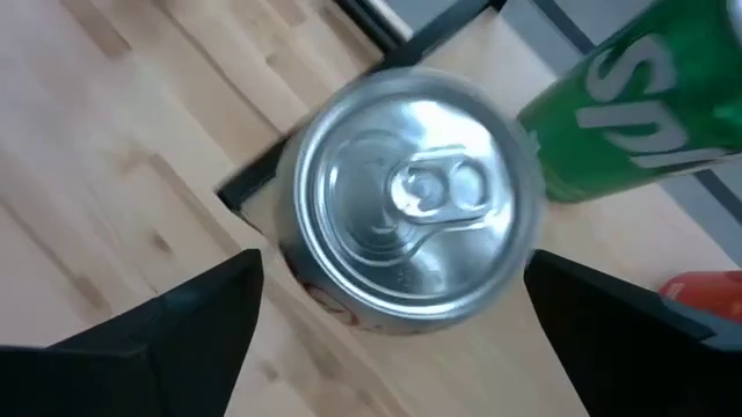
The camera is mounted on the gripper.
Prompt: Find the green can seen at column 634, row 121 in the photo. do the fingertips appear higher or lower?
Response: In the photo, the fingertips appear lower than the green can seen at column 634, row 121.

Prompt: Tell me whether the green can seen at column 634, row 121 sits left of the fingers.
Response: Nope.

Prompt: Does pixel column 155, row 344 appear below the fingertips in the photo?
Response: Yep.

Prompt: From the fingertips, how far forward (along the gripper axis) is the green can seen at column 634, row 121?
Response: Around 4 cm to go.

